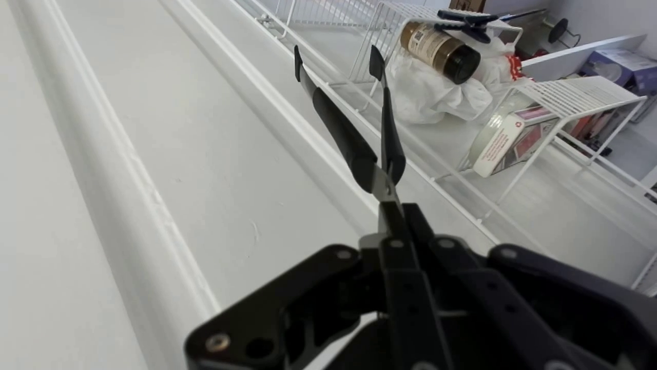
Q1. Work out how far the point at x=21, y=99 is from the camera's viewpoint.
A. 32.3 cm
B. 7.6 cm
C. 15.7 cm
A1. A.

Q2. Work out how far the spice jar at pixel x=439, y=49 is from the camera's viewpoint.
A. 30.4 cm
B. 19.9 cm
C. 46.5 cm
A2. C.

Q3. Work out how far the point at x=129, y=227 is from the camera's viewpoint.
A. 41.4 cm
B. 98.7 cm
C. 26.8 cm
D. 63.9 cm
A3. C.

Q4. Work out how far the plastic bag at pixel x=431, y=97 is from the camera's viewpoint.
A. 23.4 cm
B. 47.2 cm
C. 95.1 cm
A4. B.

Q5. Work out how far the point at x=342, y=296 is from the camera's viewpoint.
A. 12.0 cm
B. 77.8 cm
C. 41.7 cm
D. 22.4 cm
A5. A.

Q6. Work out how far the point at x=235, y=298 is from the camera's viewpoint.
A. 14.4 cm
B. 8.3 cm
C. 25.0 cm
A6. C.

